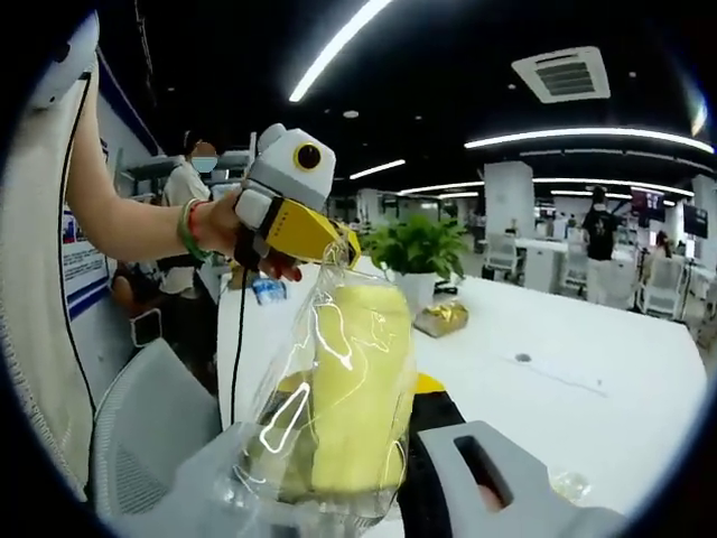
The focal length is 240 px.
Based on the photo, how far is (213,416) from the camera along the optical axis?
29.4 centimetres

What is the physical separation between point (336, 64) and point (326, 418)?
308.9cm

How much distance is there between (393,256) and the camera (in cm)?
78.2

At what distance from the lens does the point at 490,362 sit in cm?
43.9

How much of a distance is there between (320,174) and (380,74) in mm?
3042

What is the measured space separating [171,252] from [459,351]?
59.2 centimetres

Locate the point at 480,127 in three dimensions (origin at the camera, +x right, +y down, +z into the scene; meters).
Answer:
(2.065, -2.394, 3.198)

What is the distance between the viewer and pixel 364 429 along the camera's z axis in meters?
0.060

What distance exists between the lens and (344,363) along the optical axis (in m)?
0.074

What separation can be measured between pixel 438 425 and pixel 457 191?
5.761 metres

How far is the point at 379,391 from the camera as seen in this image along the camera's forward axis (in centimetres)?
7.0

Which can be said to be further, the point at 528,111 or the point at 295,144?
the point at 528,111

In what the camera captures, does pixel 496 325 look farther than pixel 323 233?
Yes

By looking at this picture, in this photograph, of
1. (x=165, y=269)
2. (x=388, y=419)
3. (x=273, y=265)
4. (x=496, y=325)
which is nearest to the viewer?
(x=388, y=419)

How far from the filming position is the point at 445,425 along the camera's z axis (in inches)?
2.51

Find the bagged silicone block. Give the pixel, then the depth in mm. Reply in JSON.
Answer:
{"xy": [352, 387], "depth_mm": 69}

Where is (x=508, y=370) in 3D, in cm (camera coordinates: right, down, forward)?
(31.4, 22.3, 39.7)

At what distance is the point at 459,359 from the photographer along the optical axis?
1.561 feet
